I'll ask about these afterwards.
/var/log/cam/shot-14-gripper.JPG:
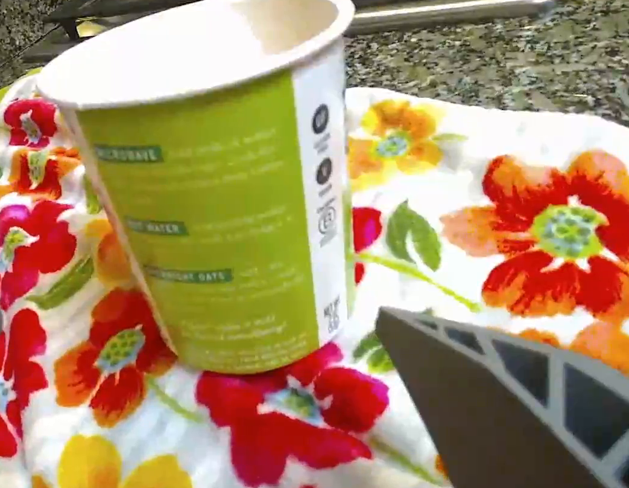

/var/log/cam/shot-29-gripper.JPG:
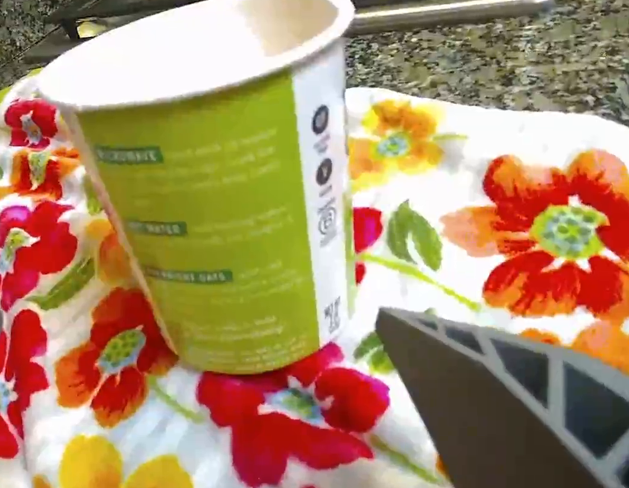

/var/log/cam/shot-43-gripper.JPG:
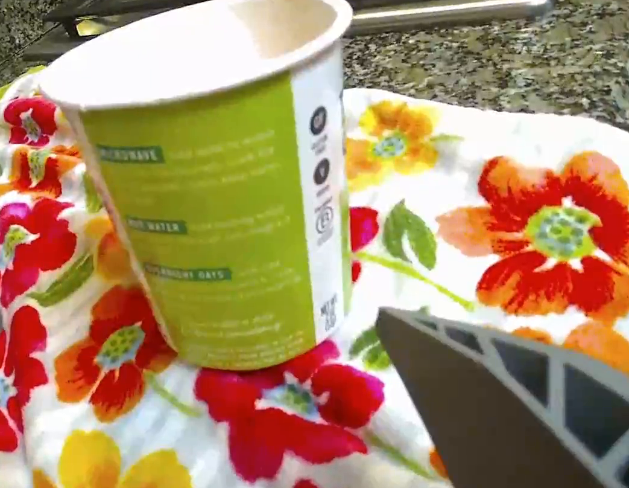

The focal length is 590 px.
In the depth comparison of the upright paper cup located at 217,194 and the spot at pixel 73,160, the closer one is the upright paper cup located at 217,194.
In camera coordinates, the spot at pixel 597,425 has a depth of 78 millimeters.
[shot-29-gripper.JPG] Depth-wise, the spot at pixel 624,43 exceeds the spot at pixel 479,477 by 176 millimeters.
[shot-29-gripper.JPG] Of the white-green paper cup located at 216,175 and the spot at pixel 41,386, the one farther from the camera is the spot at pixel 41,386.
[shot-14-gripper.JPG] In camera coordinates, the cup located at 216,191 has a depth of 135 millimeters.
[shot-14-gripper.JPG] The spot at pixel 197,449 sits 171 millimeters from the camera.
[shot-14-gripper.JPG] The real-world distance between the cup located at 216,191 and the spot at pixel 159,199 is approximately 14 millimeters.
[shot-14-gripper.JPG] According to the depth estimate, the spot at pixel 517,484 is 83 millimeters from the camera.
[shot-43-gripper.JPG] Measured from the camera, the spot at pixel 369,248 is 216 millimeters away.
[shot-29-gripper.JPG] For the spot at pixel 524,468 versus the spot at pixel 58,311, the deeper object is the spot at pixel 58,311.
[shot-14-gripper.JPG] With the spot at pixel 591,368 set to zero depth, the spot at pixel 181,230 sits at 58 millimeters.
